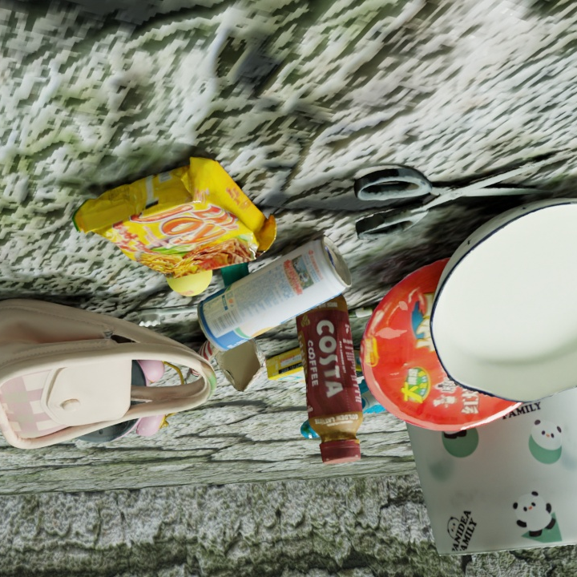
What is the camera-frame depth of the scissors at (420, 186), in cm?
57.3
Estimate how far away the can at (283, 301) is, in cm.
65.8
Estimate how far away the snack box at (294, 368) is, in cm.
103.6
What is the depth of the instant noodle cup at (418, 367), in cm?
73.4
